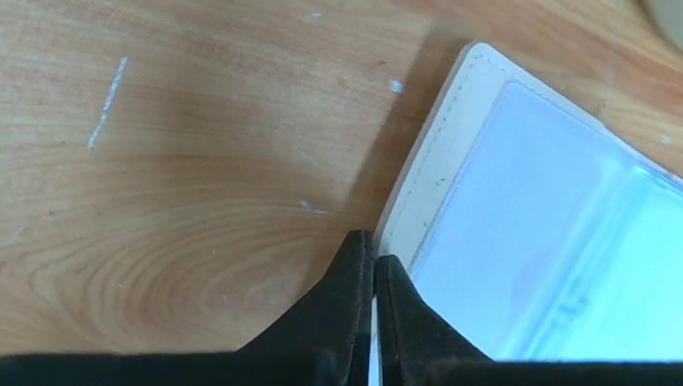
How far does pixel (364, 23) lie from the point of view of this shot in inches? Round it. 6
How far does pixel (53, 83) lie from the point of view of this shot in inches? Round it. 5
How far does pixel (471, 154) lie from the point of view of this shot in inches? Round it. 6
